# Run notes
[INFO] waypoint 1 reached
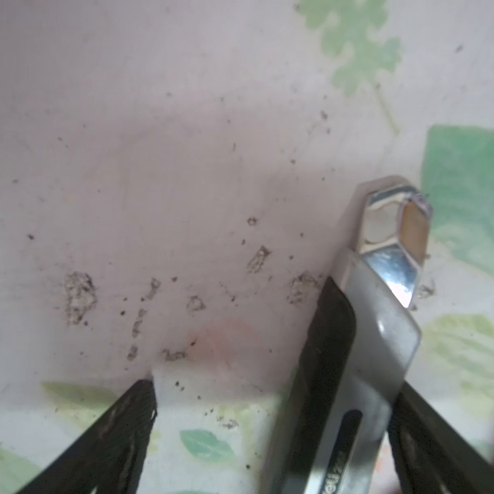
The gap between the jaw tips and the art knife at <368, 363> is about 4 cm.
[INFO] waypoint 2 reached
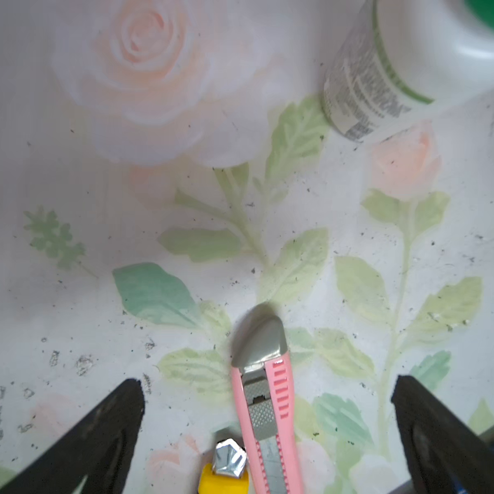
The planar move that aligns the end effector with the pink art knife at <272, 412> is 0 cm right and 6 cm down.
